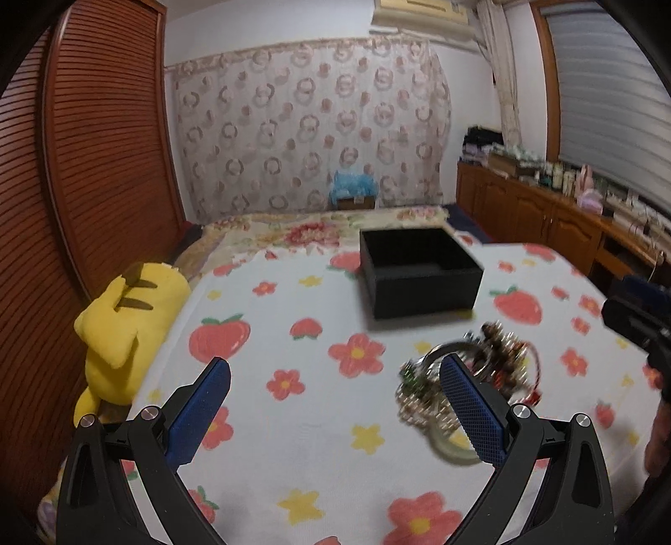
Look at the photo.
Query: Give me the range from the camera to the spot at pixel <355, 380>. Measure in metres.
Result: Roughly 0.223m.
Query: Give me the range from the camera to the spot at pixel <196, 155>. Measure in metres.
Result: Roughly 1.752m.
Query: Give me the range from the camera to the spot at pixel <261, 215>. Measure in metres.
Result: Roughly 1.393m.
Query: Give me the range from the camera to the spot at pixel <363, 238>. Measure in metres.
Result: Roughly 0.333m.
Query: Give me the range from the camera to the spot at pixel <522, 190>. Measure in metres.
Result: Roughly 1.266m.
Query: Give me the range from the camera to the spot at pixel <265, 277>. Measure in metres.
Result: Roughly 0.383m.
